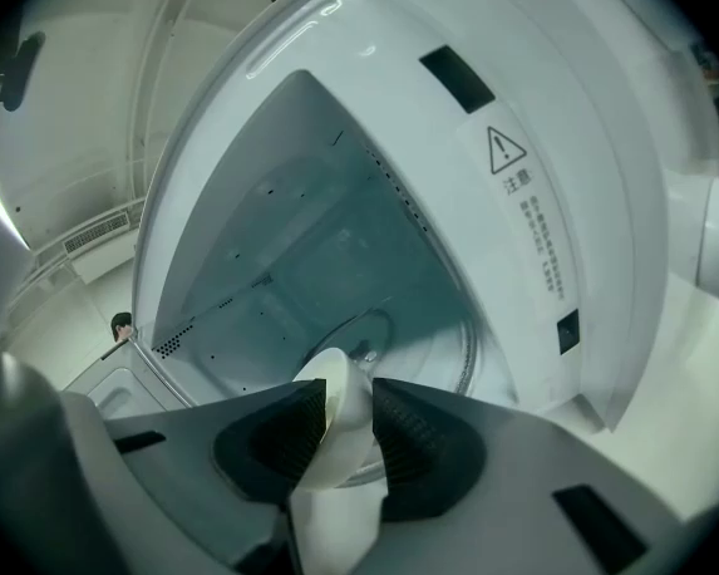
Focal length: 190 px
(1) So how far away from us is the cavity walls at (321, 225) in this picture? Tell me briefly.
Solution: Around 30.9 cm.
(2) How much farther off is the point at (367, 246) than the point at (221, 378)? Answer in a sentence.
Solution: The point at (367, 246) sits 11.3 cm further back.
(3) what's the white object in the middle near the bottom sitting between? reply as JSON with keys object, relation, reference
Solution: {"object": "white object", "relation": "between", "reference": "dark gripper pads"}
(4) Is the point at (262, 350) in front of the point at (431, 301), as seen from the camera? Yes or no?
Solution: no
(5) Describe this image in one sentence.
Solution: A two-jaw gripper holds a smooth white object in front of an open white appliance-like shell with a bluish-grey interior and a warning label on its side.
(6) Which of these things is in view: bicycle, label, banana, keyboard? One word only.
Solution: label
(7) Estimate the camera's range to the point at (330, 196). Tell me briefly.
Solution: Maybe 25.2 cm.
